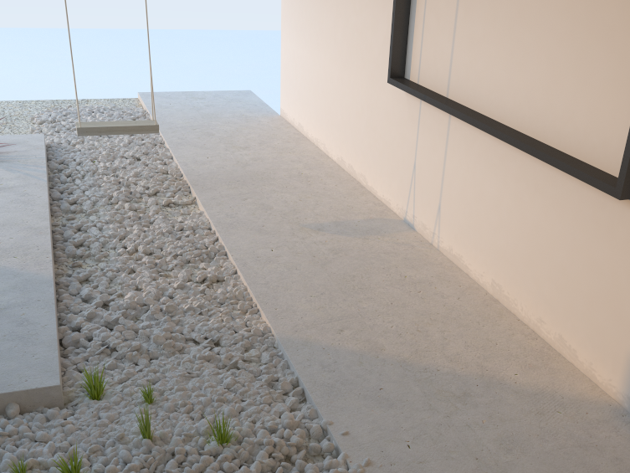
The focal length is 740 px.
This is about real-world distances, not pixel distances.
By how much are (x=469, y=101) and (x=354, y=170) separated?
5.29ft

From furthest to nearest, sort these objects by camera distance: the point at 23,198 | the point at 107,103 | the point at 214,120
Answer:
the point at 107,103 > the point at 214,120 > the point at 23,198

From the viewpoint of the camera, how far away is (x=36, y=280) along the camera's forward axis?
329 cm

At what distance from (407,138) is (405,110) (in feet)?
0.51

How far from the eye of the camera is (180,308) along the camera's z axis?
128 inches

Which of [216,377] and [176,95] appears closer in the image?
[216,377]

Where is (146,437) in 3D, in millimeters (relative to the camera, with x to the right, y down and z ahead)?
(-540, 644, 2352)

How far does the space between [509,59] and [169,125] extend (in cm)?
358

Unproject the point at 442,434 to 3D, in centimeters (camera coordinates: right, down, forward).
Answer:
(43, 67, 243)

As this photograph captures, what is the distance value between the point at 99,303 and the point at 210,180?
68.4 inches

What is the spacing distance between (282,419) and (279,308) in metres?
0.82

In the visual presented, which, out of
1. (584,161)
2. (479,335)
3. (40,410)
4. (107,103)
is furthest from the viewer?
(107,103)

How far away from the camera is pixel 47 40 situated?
557 inches

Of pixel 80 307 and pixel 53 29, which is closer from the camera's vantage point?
pixel 80 307

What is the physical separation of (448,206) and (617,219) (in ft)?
4.14

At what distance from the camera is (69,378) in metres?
2.74

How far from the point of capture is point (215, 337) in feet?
9.96

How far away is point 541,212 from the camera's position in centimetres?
302

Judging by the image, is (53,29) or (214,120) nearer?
(214,120)

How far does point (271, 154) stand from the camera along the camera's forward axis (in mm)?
5468

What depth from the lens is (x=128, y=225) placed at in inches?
164

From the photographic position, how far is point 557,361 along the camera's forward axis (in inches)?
114

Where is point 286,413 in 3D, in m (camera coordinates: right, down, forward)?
(-0.10, 0.61, 2.49)
